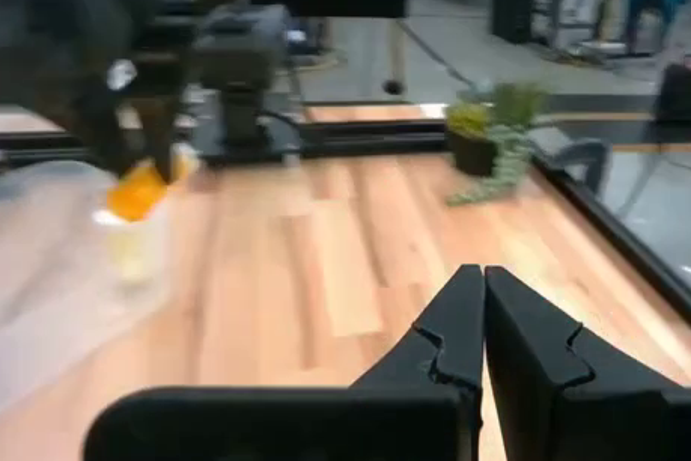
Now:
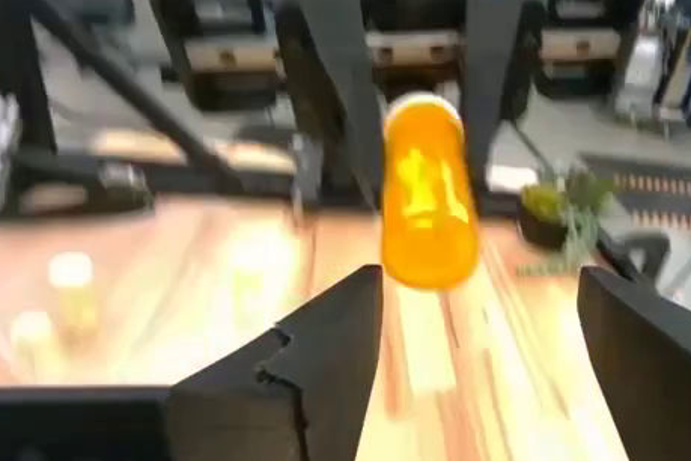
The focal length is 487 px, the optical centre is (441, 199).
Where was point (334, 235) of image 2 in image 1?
[242, 189]
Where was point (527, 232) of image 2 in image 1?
[461, 163]
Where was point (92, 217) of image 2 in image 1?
out of view
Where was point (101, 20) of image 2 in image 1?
out of view
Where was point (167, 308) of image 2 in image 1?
[33, 290]
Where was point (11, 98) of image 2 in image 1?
out of view
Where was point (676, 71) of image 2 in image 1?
[611, 3]
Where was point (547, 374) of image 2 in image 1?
hidden
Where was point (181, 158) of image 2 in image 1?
[53, 128]
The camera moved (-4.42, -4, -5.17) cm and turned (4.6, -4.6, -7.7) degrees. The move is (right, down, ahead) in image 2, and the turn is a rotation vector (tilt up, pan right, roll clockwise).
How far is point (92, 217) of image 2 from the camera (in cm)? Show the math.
Same point in image 1: out of view, so can't triangulate
Depth ≈ 54.7 cm
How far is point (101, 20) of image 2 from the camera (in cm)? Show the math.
Same point in image 1: out of view, so can't triangulate
Depth ≈ 328.9 cm
